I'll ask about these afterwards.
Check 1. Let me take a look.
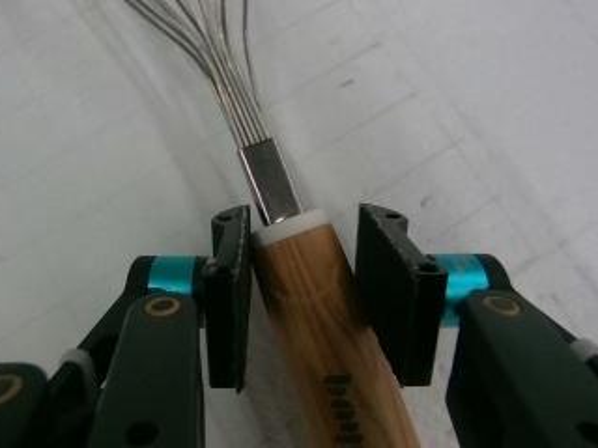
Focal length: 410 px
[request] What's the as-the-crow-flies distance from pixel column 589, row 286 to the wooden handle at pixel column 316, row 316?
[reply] 8.2cm
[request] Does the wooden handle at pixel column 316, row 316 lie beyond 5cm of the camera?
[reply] yep
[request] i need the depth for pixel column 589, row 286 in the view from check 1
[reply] 11.8cm
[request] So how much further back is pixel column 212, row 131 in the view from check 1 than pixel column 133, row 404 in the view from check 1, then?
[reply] 7.0cm
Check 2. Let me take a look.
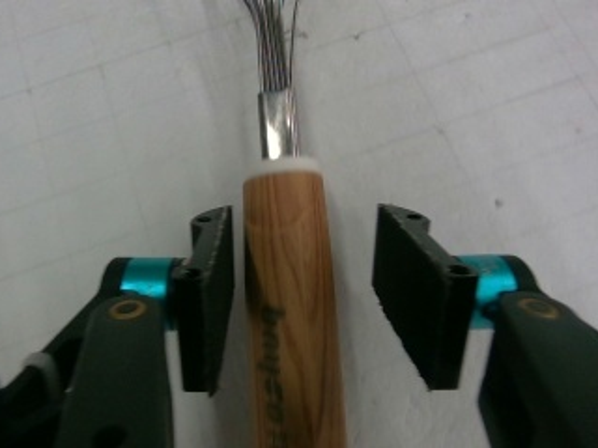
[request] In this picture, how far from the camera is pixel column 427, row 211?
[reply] 12.3cm
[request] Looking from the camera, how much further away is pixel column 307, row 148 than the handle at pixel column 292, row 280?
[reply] 4.1cm
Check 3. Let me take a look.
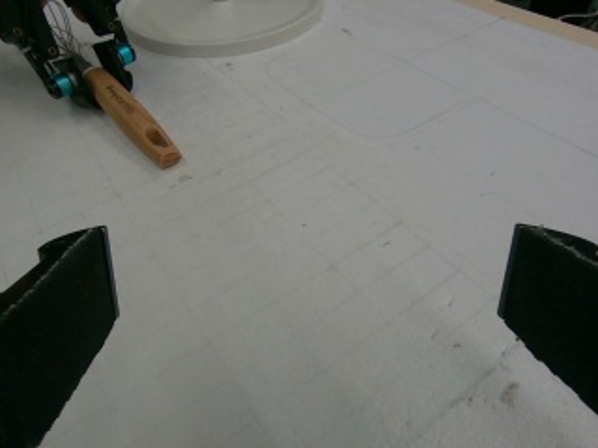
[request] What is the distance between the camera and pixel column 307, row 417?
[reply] 16.0cm
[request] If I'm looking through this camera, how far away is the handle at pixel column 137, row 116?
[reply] 26.6cm
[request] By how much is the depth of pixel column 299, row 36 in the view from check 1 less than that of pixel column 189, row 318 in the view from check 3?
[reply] 6.2cm
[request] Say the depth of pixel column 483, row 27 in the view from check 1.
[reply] 13.0cm
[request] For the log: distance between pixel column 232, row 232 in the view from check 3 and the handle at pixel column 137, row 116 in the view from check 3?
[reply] 11.5cm
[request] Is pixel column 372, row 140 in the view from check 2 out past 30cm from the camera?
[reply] nope
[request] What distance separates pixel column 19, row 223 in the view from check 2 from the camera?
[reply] 11.6cm
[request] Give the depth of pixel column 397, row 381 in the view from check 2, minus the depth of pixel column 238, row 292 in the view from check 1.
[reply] 4.1cm
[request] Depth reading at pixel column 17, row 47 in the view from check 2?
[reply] 12.9cm
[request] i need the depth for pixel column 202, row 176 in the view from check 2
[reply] 12.2cm
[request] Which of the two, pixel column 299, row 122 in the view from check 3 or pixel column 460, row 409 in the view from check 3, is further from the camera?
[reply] pixel column 299, row 122 in the view from check 3
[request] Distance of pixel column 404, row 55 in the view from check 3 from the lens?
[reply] 35.2cm
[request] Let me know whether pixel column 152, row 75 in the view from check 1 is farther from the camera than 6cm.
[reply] yep
